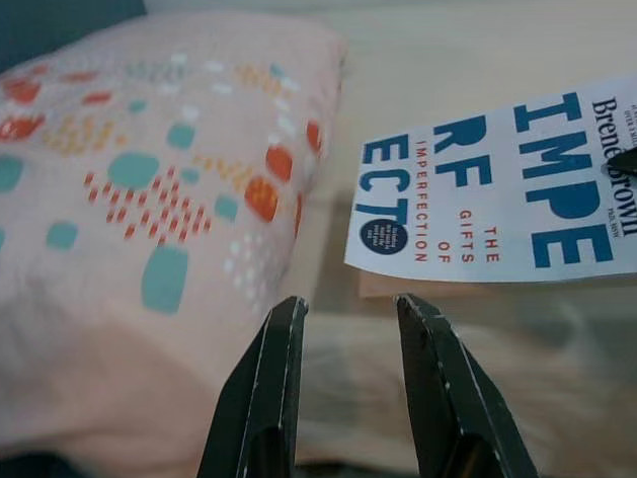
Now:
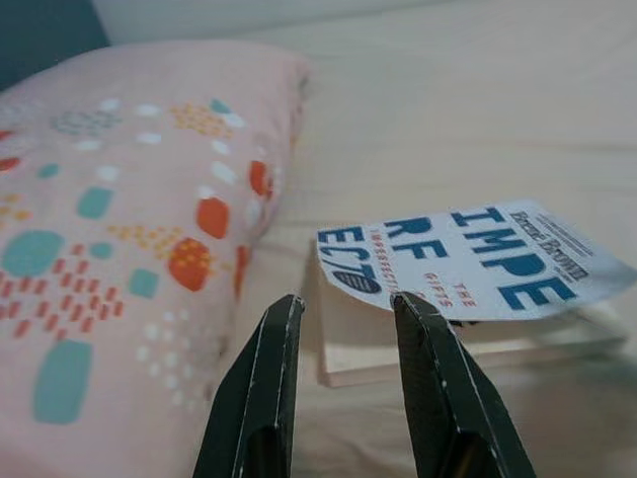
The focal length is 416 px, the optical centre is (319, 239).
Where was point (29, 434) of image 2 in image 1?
[140, 317]
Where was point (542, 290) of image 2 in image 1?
[579, 242]
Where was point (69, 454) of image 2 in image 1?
[172, 337]
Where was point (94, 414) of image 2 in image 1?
[191, 309]
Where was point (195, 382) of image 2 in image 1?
[267, 300]
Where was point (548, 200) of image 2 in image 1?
hidden
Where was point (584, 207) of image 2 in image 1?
hidden
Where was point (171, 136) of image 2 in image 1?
[240, 89]
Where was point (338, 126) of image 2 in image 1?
[377, 102]
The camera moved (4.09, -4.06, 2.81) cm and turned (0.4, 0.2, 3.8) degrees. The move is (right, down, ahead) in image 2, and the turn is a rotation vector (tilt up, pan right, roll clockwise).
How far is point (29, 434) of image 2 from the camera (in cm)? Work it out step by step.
In image 1: (140, 317)
Lens distortion: small
Corrected for the turn = (140, 317) rotated by (-0.4, -0.2, -3.8) degrees = (144, 332)
Parallax in x = 144 − 29 = 115 px
Pixels from centre = 144 − 319 = -175 px
Depth = (focal length × move right − pixels from centre × move ahead) ÷ parallax = (416 × 4.09 − (-175) × 2.81) ÷ 115 = (1701.44 − (-491.75)) ÷ 115 = 2193.19 ÷ 115 = 19.1 cm
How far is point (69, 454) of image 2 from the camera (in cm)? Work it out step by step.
In image 1: (172, 337)
Lens distortion: small
Corrected for the turn = (172, 337) rotated by (-0.4, -0.2, -3.8) degrees = (177, 350)
Parallax in x = 177 − 69 = 108 px
Pixels from centre = 177 − 319 = -142 px
Depth = (focal length × move right − pixels from centre × move ahead) ÷ parallax = (416 × 4.09 − (-142) × 2.81) ÷ 108 = (1701.44 − (-399.02)) ÷ 108 = 2100.46 ÷ 108 = 19.4 cm
